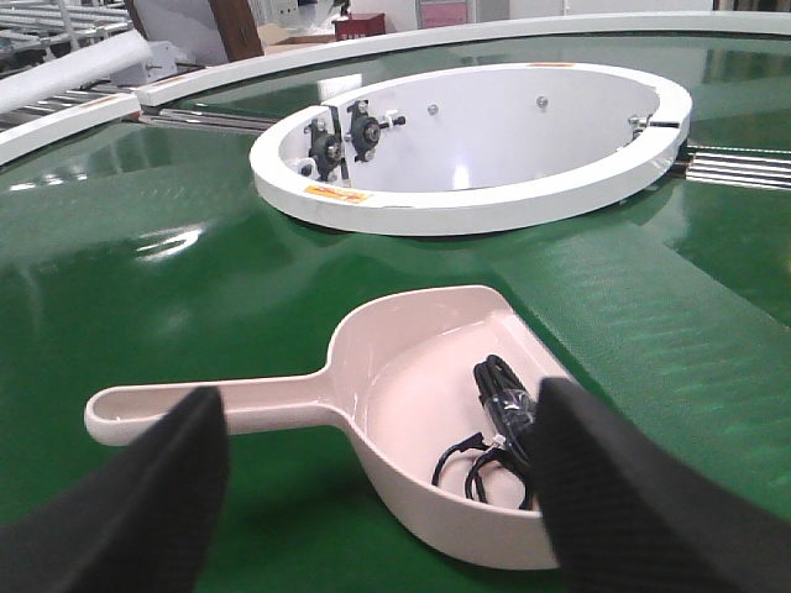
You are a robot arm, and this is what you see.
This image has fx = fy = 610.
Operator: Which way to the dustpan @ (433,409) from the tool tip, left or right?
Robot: right
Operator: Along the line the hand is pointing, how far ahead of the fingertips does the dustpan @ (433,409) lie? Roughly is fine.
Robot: 24cm
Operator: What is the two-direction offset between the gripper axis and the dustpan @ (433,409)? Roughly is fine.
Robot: right by 4cm, down by 16cm
